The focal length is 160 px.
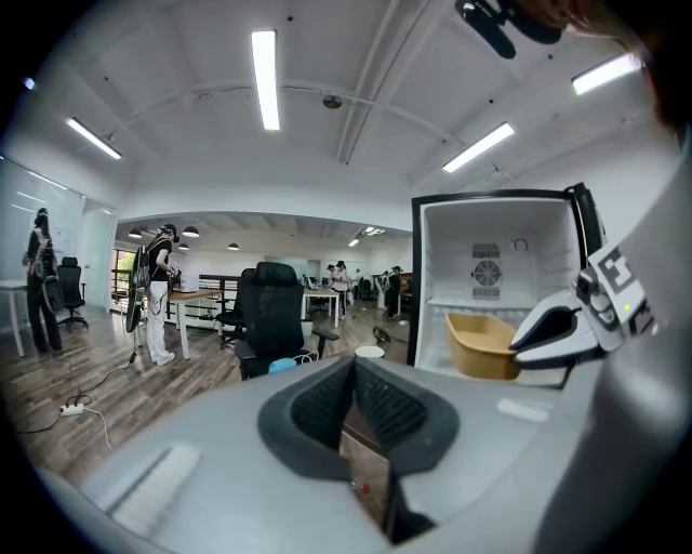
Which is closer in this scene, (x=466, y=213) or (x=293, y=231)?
(x=466, y=213)

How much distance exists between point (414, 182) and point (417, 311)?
3878 mm

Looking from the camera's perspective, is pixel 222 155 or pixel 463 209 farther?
pixel 222 155

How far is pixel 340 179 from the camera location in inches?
117.57

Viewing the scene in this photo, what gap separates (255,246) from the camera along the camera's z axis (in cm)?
448.4

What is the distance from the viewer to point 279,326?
112.4 cm

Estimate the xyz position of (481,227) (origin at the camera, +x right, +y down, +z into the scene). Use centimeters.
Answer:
(41.4, -15.1, 41.4)

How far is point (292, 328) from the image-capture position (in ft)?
3.905

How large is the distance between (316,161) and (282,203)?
1.084 meters

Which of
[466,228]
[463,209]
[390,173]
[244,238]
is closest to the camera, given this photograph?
[463,209]

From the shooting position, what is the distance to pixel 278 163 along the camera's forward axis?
8.401 ft

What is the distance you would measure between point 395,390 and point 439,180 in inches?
164.45

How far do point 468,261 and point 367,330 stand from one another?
2.966m

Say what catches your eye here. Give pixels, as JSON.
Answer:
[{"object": "container", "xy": [482, 346]}]

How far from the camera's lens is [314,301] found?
4579 mm

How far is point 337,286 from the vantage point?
4.421m

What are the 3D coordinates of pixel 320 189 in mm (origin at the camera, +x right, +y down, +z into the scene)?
(-540, -1666, 2902)

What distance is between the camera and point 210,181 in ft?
7.220
